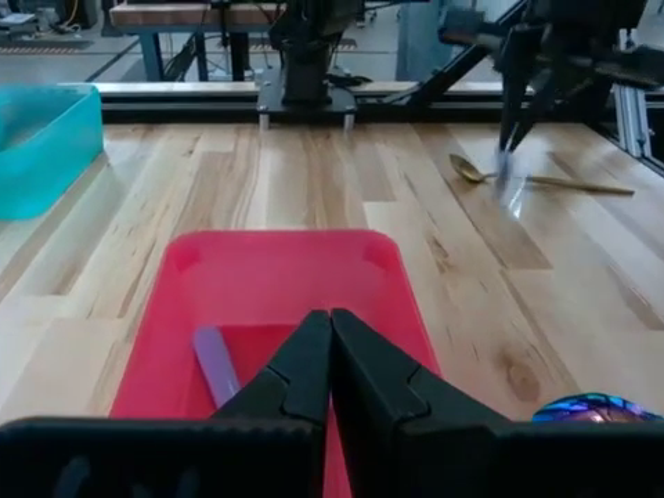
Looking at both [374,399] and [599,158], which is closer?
[374,399]

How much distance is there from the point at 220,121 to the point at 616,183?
0.455 m

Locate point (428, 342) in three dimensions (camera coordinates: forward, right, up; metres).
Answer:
(0.195, 0.040, -0.040)

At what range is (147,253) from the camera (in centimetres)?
34.3

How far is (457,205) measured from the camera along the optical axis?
428 mm

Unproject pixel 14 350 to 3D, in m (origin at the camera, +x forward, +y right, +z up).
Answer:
(0.257, -0.196, -0.063)

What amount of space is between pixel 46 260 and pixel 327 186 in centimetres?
25.6

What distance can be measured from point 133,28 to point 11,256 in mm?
1387

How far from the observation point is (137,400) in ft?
0.568

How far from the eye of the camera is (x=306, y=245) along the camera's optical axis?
263 millimetres

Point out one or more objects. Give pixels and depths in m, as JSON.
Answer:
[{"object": "gold-looking spoon", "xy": [538, 176], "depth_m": 0.484}]

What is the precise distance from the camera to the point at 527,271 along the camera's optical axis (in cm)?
34.9

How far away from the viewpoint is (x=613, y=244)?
1.264ft

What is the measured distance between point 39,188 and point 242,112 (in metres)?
0.276

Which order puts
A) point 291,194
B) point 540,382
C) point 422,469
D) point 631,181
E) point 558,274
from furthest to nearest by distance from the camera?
point 631,181 → point 291,194 → point 558,274 → point 540,382 → point 422,469

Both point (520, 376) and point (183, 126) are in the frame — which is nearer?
point (520, 376)

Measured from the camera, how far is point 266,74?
0.672m

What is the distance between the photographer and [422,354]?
0.650ft
